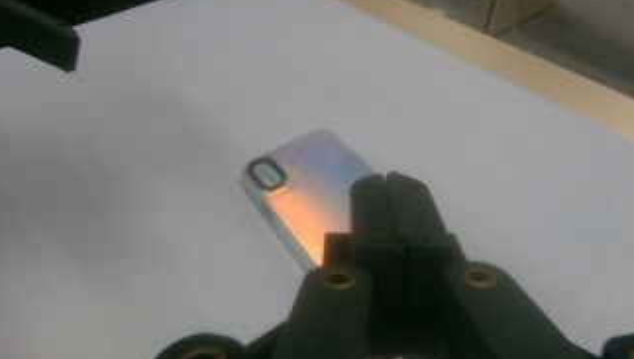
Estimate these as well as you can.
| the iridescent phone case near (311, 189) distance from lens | 28.9 centimetres |
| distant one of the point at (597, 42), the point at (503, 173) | the point at (597, 42) |
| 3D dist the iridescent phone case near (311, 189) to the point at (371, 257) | 21.3 centimetres |
